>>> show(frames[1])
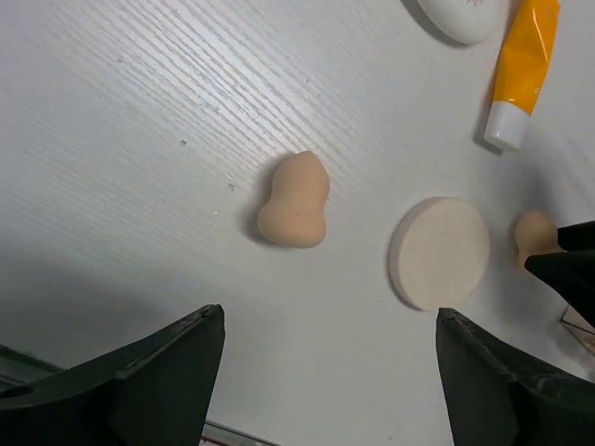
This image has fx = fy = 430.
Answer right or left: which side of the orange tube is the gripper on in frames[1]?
left
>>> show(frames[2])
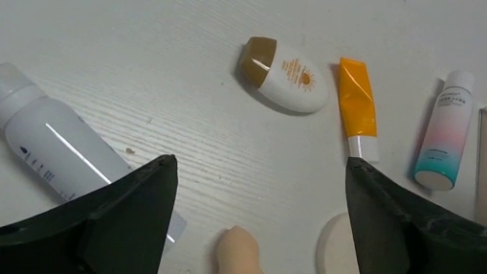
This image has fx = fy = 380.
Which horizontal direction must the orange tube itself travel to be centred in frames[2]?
left
